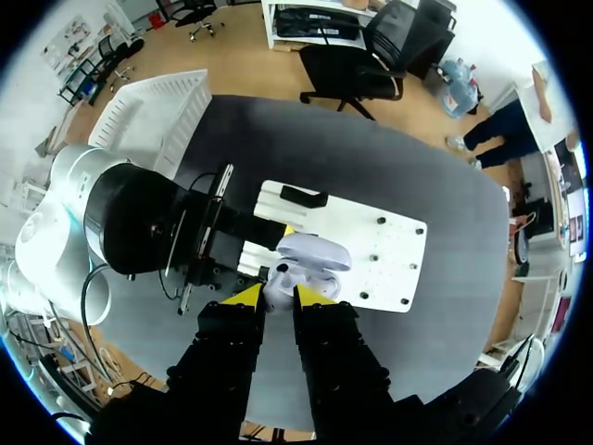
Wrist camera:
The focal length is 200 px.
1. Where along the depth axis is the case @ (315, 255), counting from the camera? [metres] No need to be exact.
Approximately 0.11 m.
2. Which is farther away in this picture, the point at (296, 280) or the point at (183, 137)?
The point at (183, 137).
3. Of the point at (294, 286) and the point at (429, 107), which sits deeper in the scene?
The point at (429, 107).
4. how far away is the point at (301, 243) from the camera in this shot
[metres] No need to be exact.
Approximately 0.11 m.
